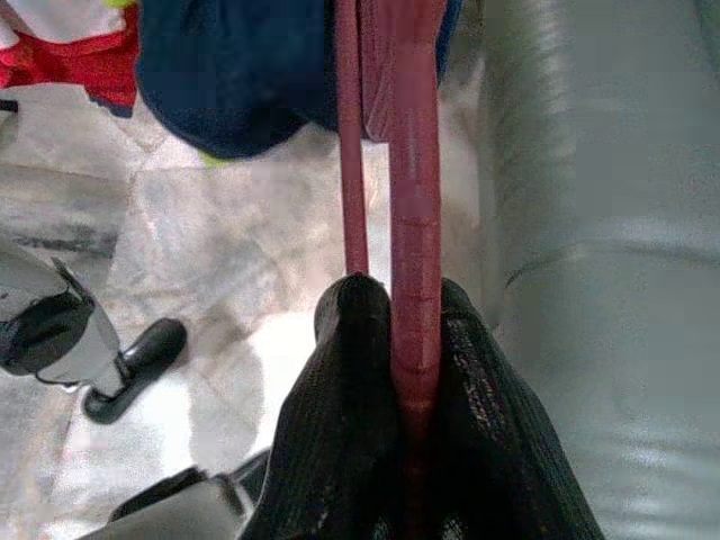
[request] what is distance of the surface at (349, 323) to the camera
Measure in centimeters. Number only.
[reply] 6.9
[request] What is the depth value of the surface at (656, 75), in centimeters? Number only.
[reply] 45.1
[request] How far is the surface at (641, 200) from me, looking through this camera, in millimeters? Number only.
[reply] 394
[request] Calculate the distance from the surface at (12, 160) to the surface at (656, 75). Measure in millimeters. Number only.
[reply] 1004
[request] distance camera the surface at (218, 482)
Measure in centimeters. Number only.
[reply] 39.9
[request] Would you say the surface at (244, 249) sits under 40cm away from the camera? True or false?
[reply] false
